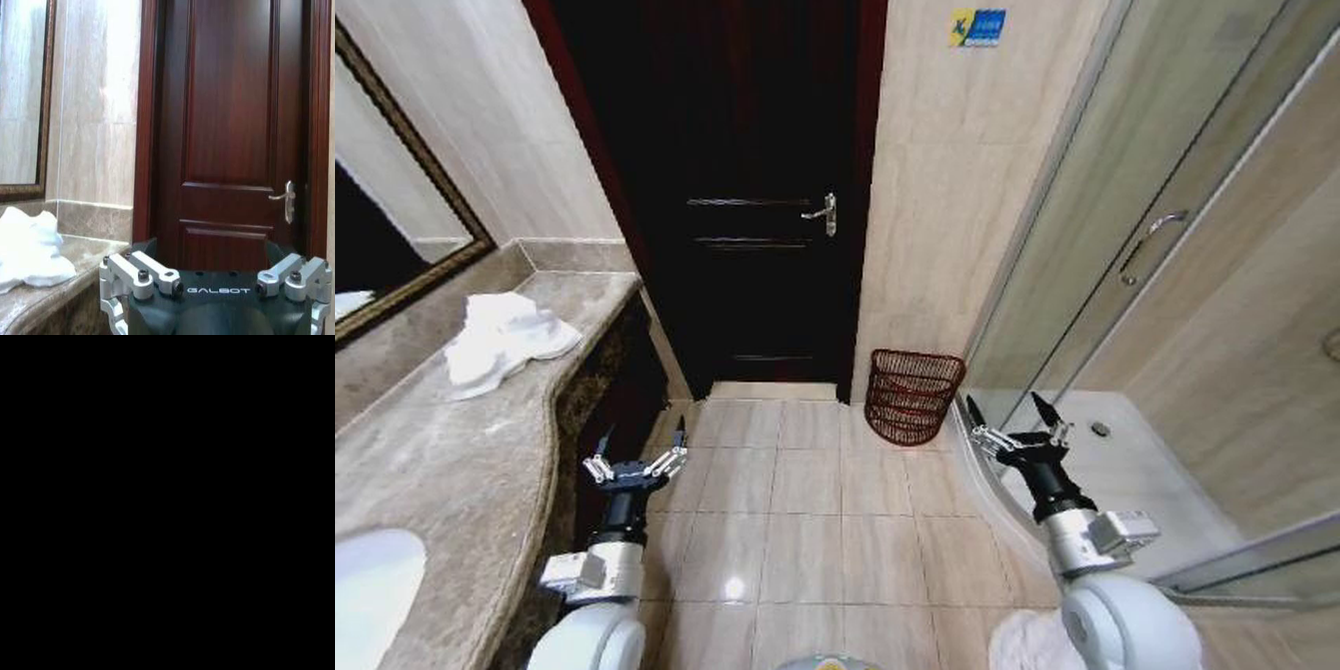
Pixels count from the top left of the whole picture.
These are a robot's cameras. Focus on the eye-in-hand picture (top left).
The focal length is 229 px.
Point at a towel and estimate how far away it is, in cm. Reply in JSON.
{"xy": [15, 247], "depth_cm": 59.3}
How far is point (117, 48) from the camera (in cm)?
107.3
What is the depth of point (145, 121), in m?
1.010
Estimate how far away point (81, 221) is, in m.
1.031
